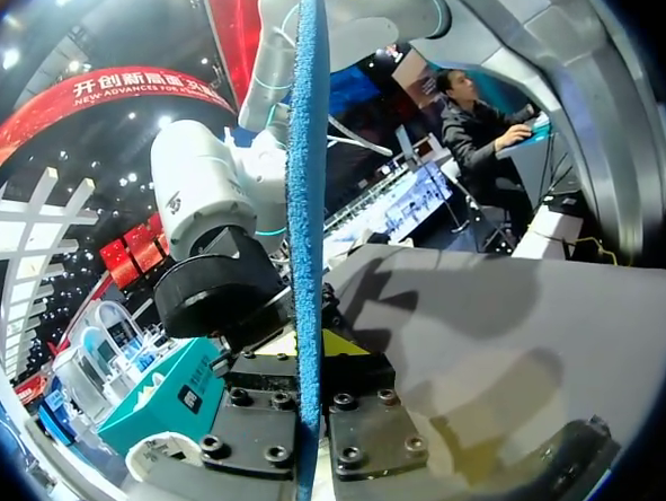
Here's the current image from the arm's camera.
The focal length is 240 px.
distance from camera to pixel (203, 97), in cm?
Roughly 336.2 cm from the viewpoint.

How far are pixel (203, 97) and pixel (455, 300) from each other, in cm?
500.7 cm

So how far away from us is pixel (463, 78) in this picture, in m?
Looks like 0.895 m.

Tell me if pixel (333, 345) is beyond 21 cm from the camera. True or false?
false

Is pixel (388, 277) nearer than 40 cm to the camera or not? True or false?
false

